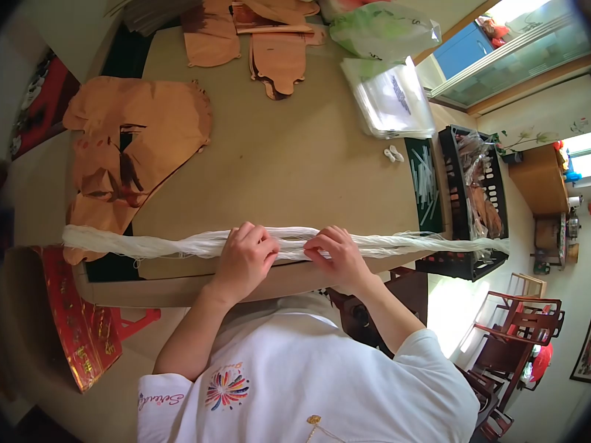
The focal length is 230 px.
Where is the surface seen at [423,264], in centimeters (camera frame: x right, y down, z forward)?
(45.1, 15.3, 69.7)

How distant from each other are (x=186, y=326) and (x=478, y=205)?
915 millimetres

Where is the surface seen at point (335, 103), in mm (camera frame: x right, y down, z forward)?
(87, -252, 437)

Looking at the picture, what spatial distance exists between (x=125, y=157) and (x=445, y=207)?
74.9 centimetres

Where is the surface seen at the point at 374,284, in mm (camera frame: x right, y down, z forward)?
(130, 103, 347)

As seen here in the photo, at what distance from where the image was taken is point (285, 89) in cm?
39.7

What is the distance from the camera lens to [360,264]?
350 mm

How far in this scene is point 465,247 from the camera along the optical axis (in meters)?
0.452

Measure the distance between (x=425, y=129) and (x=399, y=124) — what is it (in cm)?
8.9

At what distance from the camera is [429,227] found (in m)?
0.498

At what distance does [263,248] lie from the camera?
12.50 inches

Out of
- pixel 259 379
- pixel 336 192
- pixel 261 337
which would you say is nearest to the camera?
pixel 259 379

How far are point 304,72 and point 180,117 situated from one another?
278 millimetres

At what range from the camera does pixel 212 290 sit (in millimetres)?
288

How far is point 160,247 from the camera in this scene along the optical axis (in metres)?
0.327

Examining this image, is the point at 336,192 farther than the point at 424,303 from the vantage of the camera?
No

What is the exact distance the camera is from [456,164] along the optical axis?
0.500 meters

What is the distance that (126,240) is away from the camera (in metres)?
0.315

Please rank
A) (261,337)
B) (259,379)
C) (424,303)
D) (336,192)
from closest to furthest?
(259,379)
(261,337)
(336,192)
(424,303)

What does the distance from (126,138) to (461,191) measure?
2.644 feet

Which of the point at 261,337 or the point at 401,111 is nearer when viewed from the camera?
the point at 261,337

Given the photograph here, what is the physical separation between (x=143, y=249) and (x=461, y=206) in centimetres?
74.9
